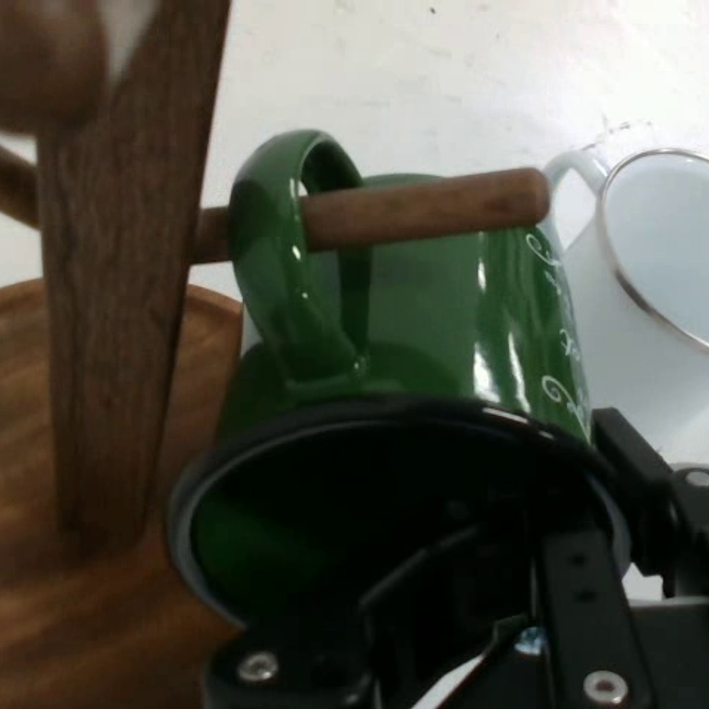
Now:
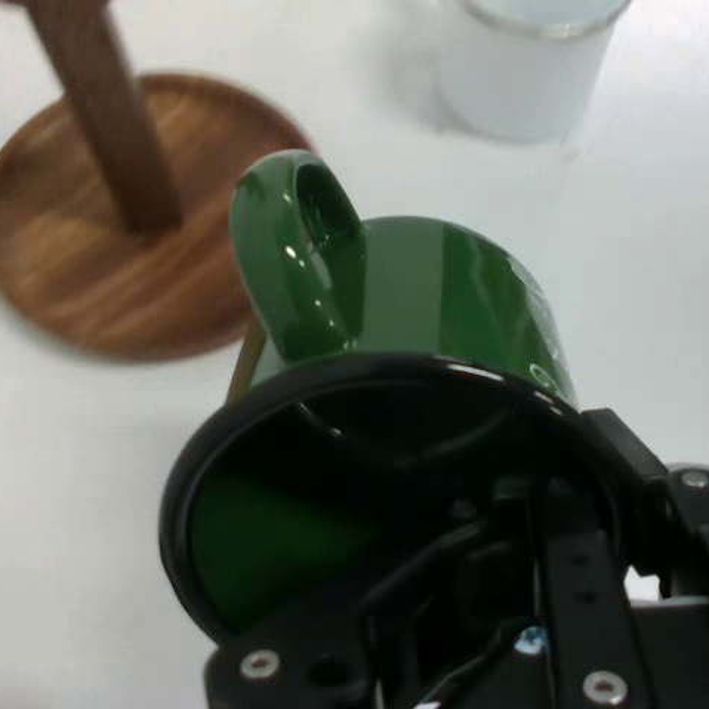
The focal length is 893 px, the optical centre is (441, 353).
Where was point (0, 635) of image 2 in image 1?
out of view
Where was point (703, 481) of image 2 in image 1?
on the gripper
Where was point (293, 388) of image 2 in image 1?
moved
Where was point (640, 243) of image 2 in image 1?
out of view
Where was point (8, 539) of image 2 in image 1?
out of view
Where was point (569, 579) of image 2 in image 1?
on the gripper
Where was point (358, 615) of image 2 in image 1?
on the gripper
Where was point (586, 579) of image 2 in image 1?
on the gripper
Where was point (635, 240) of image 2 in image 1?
out of view
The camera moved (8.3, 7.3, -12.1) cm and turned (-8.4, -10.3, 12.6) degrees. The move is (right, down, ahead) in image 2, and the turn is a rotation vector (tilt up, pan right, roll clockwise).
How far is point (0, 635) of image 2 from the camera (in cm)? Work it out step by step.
Same point in image 1: out of view, so can't triangulate
Estimated depth ≈ 32.4 cm
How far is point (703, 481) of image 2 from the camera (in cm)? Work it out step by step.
Same point in image 1: it moves with the camera, so can't triangulate
Estimated depth ≈ 14.9 cm
